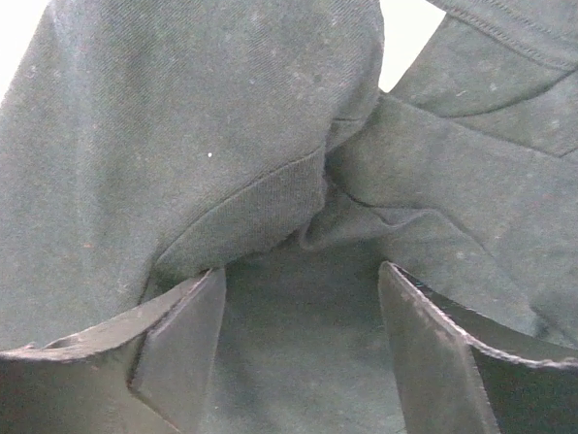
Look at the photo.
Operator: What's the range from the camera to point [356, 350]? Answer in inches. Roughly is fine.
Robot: Looks like 6 inches.
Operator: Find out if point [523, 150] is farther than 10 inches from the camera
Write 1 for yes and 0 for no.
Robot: 0
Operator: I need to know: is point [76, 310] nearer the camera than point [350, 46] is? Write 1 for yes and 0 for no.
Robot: 0
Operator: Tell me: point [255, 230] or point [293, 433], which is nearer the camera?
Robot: Looks like point [255, 230].
